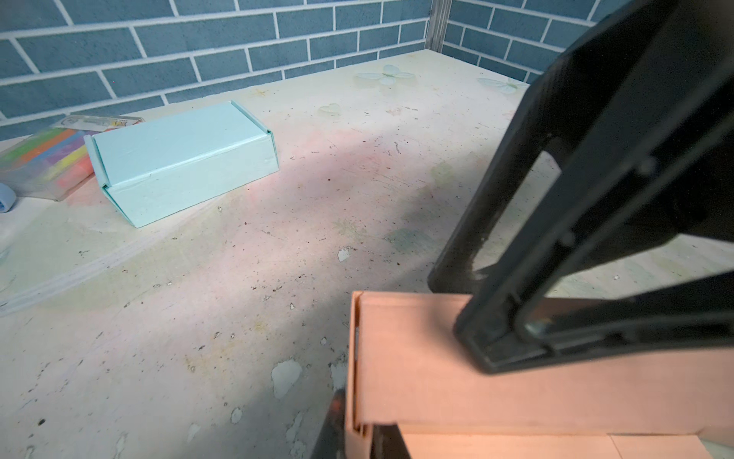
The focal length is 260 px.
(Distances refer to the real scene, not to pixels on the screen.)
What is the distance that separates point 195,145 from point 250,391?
8.77 inches

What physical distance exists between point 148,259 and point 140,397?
0.359ft

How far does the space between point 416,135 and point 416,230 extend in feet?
0.60

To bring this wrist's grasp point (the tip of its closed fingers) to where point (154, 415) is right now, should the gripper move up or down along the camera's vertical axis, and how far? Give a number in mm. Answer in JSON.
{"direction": "down", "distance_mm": 39}

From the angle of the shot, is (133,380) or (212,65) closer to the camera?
(133,380)

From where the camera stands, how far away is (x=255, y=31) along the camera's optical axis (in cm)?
45.7

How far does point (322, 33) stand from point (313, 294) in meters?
0.55

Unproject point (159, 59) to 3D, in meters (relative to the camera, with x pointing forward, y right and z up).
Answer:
(0.406, -0.310, 0.281)

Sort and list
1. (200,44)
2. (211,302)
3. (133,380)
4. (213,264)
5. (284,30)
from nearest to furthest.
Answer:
1. (133,380)
2. (211,302)
3. (213,264)
4. (200,44)
5. (284,30)

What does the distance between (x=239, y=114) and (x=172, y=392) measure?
0.27 meters

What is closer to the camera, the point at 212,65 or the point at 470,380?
the point at 470,380

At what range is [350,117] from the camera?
40.1 centimetres

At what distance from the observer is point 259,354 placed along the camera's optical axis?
0.17 meters

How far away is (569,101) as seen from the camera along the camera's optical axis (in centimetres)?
7.9

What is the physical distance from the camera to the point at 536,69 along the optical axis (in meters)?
0.56

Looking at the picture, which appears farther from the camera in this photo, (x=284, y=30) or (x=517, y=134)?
(x=284, y=30)

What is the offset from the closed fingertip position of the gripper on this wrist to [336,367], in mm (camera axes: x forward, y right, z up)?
(75, -13, -21)

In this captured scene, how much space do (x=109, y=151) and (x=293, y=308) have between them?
0.769 ft

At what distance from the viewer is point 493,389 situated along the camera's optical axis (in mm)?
73

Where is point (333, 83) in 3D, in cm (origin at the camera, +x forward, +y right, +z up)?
(48.9, -4.6, 29.6)

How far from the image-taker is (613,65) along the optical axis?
72 millimetres

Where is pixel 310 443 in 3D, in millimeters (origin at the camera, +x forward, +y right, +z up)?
(143, -26, -100)

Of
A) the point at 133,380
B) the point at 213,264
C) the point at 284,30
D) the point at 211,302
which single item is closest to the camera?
the point at 133,380

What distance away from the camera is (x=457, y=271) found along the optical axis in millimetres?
92

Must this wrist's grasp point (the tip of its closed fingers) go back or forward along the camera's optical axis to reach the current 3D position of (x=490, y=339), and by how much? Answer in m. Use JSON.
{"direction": "back", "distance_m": 0.031}

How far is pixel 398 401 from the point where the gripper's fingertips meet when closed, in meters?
0.03

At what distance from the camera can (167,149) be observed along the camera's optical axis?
0.25m
